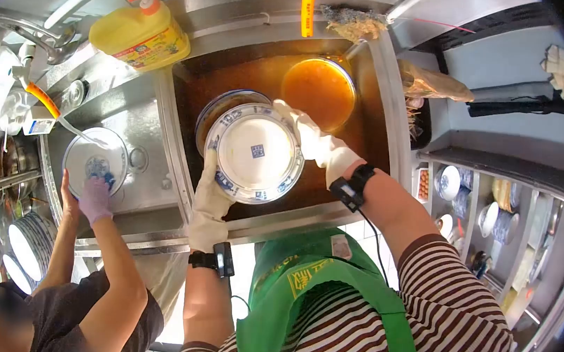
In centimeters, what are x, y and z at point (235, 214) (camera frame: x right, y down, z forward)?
(-12.7, 10.8, 57.9)

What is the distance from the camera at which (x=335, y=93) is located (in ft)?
2.017

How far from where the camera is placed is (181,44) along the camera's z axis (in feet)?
1.165

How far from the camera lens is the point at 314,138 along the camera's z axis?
0.463 meters

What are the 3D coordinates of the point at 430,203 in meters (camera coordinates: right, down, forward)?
(1.127, 0.191, 1.342)

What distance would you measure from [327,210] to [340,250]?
129mm

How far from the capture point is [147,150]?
27.07 inches

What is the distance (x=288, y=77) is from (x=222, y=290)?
575 mm

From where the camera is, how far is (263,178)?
1.481 feet

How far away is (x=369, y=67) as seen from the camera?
0.571m

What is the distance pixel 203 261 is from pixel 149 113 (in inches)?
23.13

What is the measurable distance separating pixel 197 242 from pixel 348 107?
1.860ft

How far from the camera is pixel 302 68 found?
0.581 m

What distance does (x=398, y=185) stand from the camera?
36.7 centimetres

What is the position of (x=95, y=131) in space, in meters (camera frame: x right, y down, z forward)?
(-0.606, -0.158, 0.499)

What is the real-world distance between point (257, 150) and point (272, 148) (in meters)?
0.030

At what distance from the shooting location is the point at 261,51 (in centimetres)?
55.2
